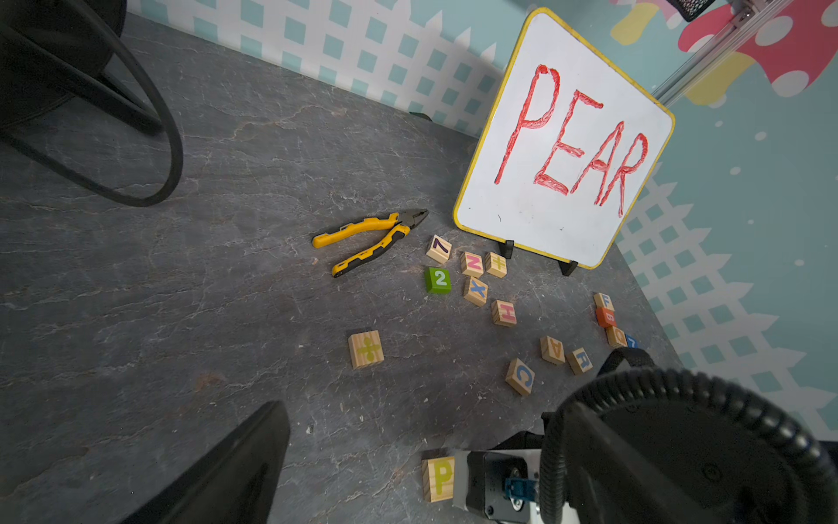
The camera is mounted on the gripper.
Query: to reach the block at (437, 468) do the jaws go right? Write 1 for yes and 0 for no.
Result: 1
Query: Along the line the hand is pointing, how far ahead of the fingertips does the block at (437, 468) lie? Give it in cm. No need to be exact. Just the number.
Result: 10
